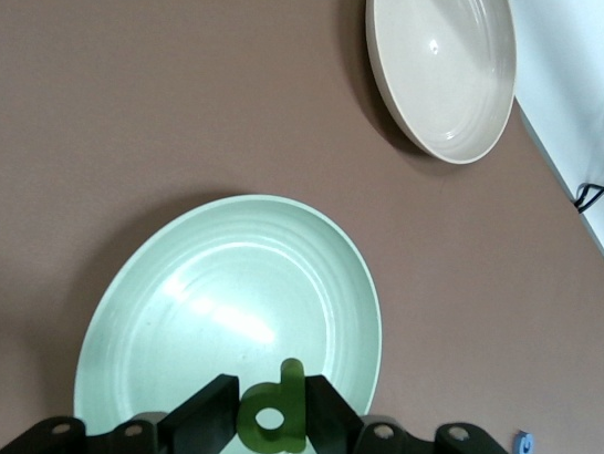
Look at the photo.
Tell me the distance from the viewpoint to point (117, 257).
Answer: It's roughly 22.2 cm from the lens.
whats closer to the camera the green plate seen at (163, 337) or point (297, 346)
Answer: The green plate seen at (163, 337) is nearer the lens.
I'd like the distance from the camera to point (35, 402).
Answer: Roughly 19.8 cm.
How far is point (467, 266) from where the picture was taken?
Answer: That's 41.4 cm.
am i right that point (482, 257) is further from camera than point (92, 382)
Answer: yes
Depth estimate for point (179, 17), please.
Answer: That's 24.3 cm.
